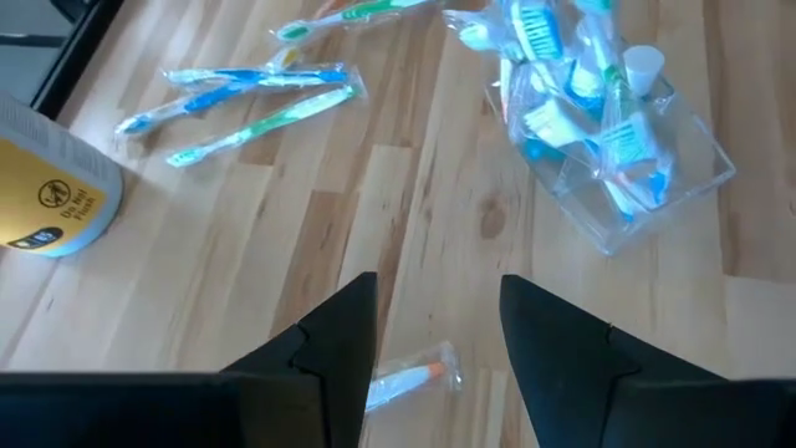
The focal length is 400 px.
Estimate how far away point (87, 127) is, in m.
0.421
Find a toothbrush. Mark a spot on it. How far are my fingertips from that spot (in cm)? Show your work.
Where the fingertips would meet: at (438, 297), depth ≈ 11.0 cm
Toothbrush: at (307, 107), depth ≈ 37.4 cm
Ahead = object depth - fingertip depth = 37.4 - 11.0 = 26.4 cm
Right of the fingertips ≈ -9.6 cm
Down from the fingertips ≈ -13.0 cm
Total distance = √(ahead² + right² + down²) = √(26.4² + (-9.6)² + (-13.0)²) = 31.0 cm
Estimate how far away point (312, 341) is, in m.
0.068
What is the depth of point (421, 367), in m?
0.280
